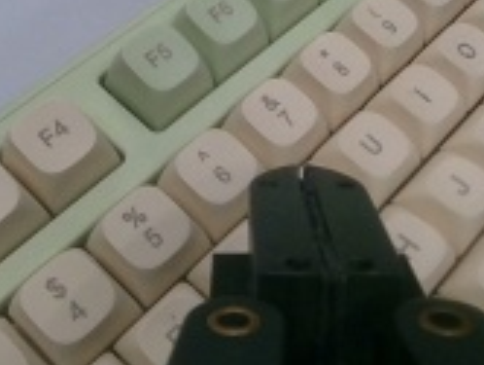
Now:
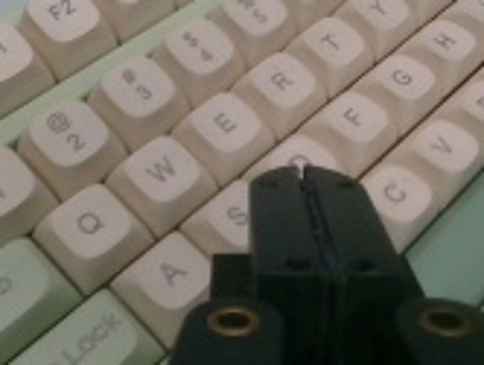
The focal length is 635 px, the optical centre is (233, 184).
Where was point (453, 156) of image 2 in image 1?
out of view
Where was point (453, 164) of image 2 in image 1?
out of view
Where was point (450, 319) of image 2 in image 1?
on the gripper
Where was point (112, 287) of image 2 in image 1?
out of view
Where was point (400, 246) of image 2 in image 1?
out of view
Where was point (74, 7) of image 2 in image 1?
out of view
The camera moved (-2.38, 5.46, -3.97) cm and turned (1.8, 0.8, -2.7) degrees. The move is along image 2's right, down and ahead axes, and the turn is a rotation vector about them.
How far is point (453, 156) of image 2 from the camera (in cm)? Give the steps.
Same point in image 1: out of view, so can't triangulate
Depth ≈ 14.3 cm
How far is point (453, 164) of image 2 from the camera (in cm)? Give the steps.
Same point in image 1: out of view, so can't triangulate
Depth ≈ 14.2 cm
